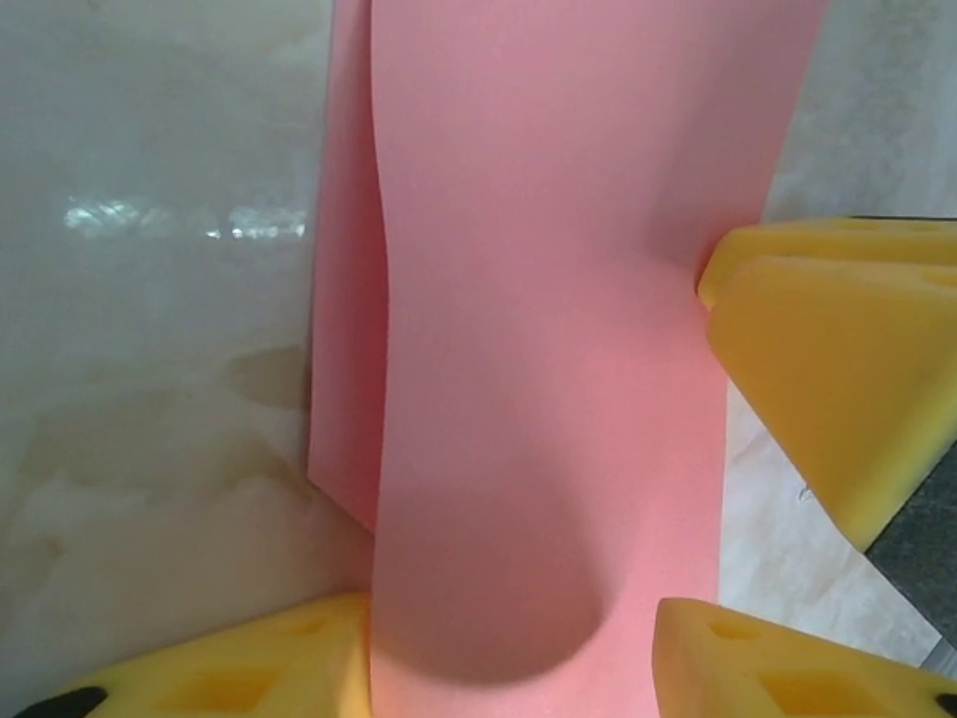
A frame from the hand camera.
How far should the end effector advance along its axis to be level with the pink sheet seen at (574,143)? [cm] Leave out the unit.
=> 3.3
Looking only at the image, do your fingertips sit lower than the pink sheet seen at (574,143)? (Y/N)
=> Y.
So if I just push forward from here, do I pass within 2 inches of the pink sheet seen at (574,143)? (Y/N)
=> N.
